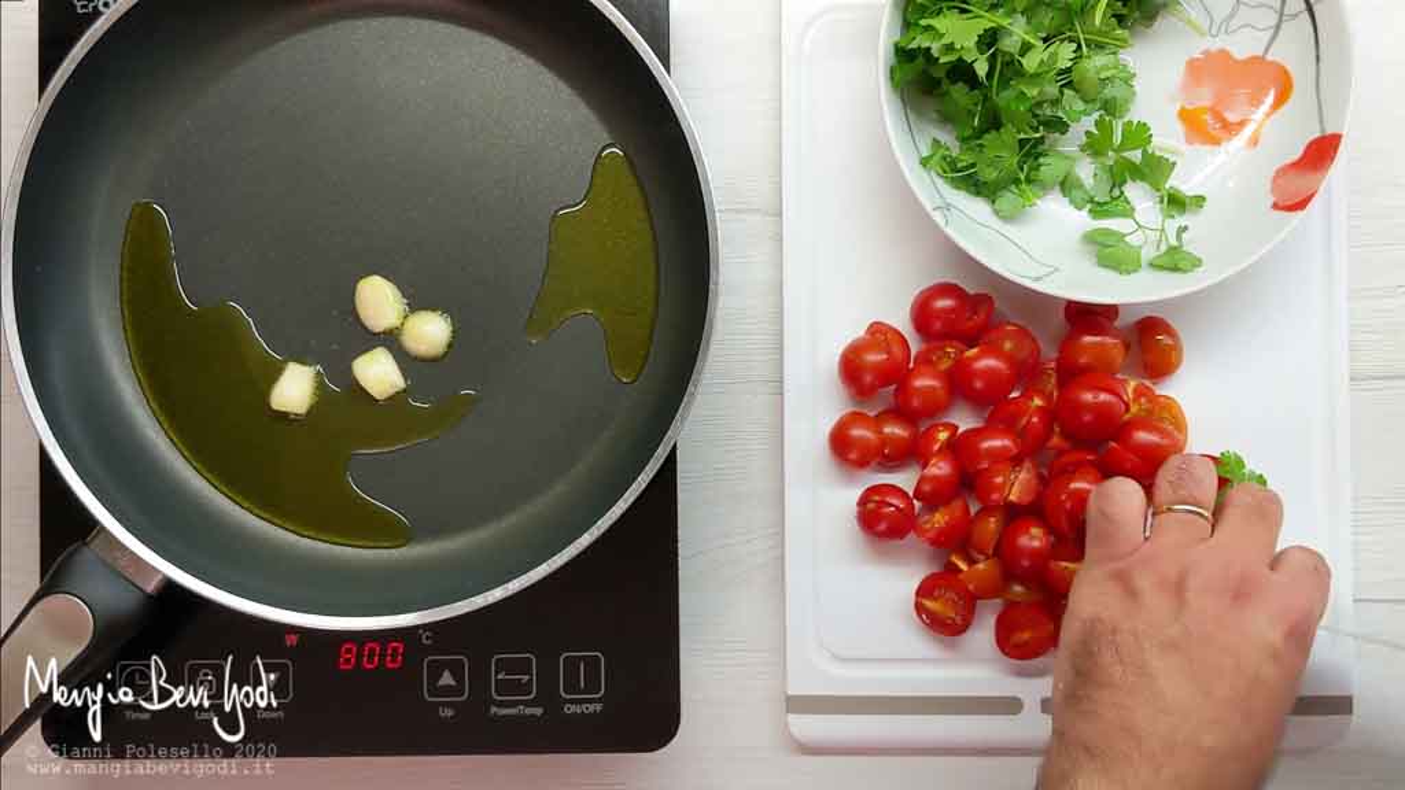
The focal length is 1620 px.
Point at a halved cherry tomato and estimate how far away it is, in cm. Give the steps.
Position in the image: (1139, 449)
Edge pixels: (1099, 467), (1177, 434)
Apparent size = √((1177 − 1099)² + (467 − 434)²) = 85 px
Actual size ≈ 3.3 cm
Depth = focal length × actual size / apparent size = 1620 × 3.3 / 85 = 62.9 cm
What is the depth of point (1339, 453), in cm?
64.2
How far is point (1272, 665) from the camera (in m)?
0.61
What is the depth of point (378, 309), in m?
0.64
